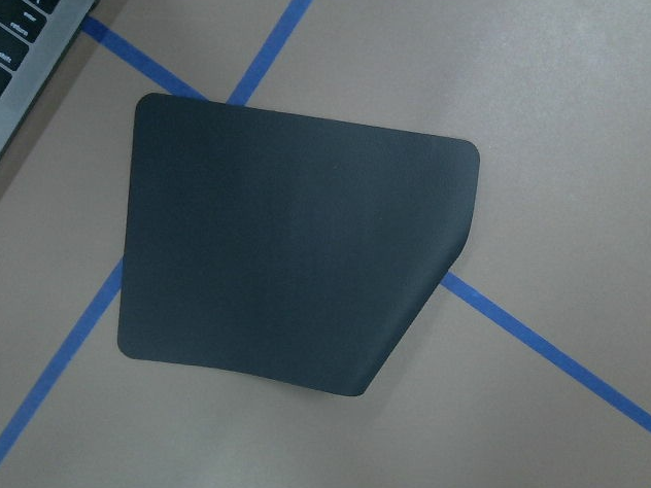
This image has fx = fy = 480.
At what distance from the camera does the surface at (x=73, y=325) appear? 29.5 cm
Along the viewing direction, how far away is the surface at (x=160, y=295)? 29.4 cm
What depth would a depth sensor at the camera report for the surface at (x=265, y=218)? 28.9 cm
